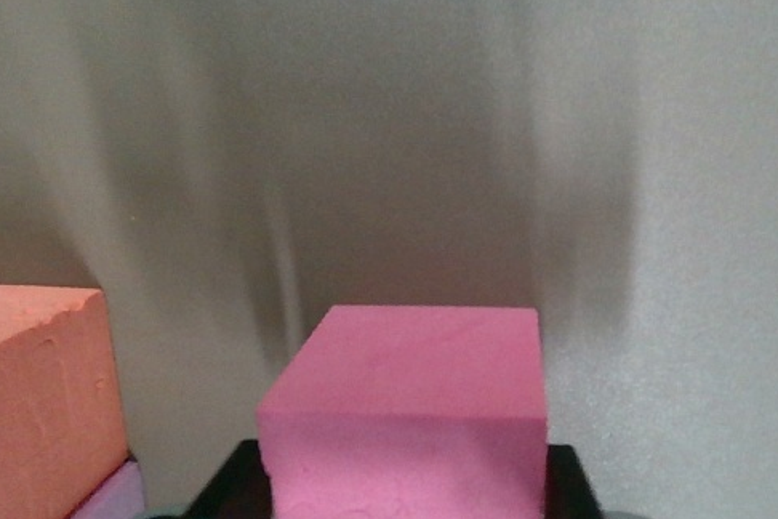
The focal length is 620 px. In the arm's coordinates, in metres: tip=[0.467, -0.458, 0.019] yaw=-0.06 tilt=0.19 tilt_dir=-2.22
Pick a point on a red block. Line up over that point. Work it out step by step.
Red block: pixel (409, 478)
Going straight down, the gripper lands at: (407, 488)
Offset right in the image ≈ 0.006 m
Offset up in the image ≈ 0.026 m
Image right, in the arm's axes = (cos(yaw), sin(yaw)) = (cos(-0.06), sin(-0.06)) = (0.998, -0.060)
Image up, in the arm's axes = (-sin(yaw), cos(yaw)) = (0.060, 0.998)
Move = offset right * image right + offset up * image up = 0.006 * (0.998, -0.060) + 0.026 * (0.060, 0.998) = (0.008, 0.026) m
Target = tip + move = (0.467, -0.458) + (0.008, 0.026) = (0.475, -0.432) m
Length of the move = sqrt(0.008^2 + 0.026^2) = 0.027 m
Lined up already (within 0.02 m)? 0.027 >= 0.02, so no
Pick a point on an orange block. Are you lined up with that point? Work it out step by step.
Orange block: pixel (12, 414)
Going straight down, the gripper lands at: (407, 488)
Offset right in the image ≈ -0.098 m
Offset up in the image ≈ 0.025 m
Image right, in the arm's axes = (cos(yaw), sin(yaw)) = (cos(-0.06), sin(-0.06)) = (0.998, -0.060)
Image up, in the arm's axes = (-sin(yaw), cos(yaw)) = (0.060, 0.998)
Move = offset right * image right + offset up * image up = -0.098 * (0.998, -0.060) + 0.025 * (0.060, 0.998) = (-0.096, 0.031) m
Target = tip + move = (0.467, -0.458) + (-0.096, 0.031) = (0.371, -0.427) m
Length of the move = sqrt((-0.096)^2 + 0.031^2) = 0.101 m
Lined up (within 0.02 m)? 0.101 >= 0.02, so no
